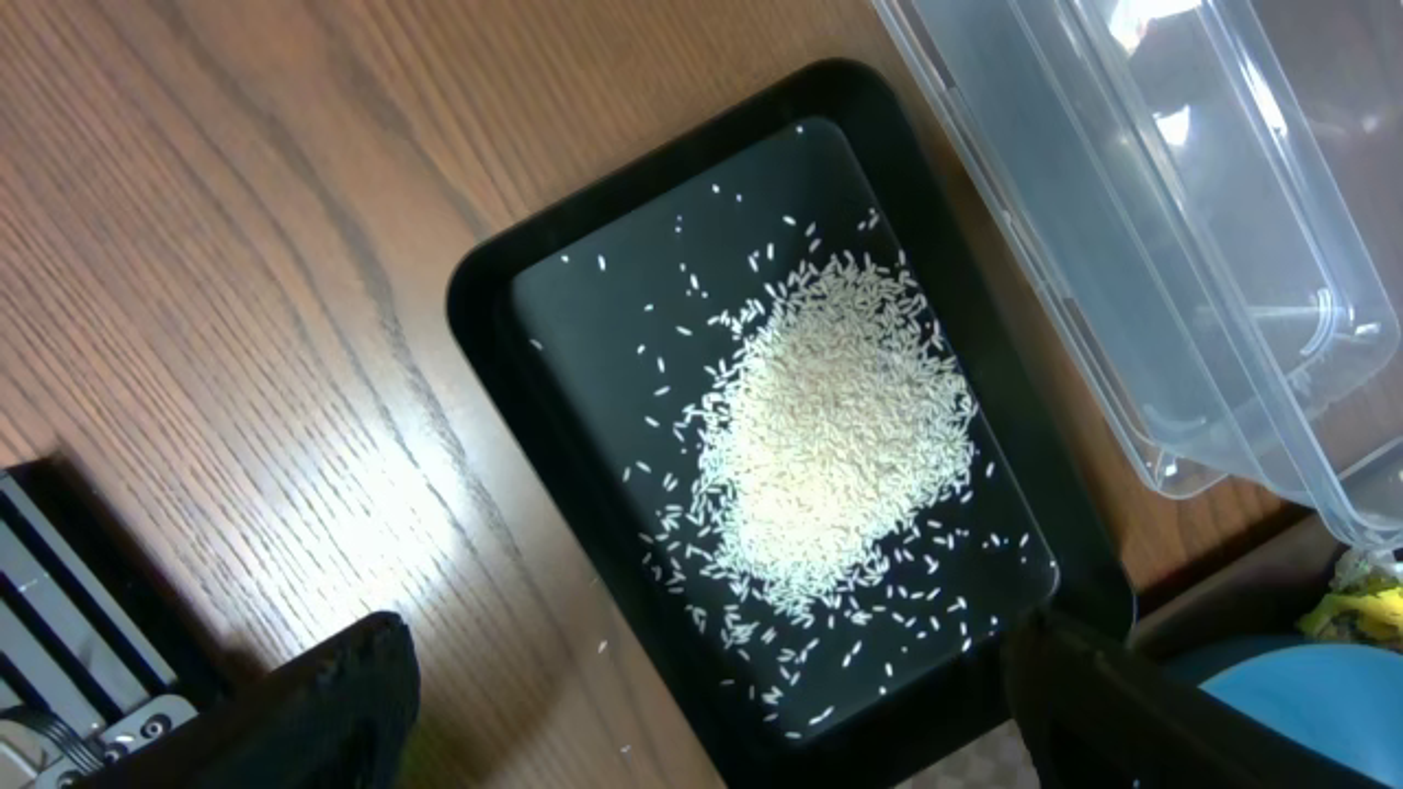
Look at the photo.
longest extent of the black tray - 29.1 cm
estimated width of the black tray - 19.8 cm
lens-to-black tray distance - 29.9 cm
